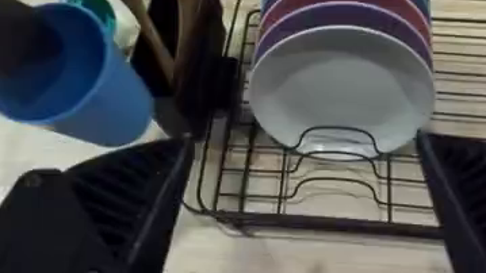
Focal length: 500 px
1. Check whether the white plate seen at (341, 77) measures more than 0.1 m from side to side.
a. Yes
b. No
a
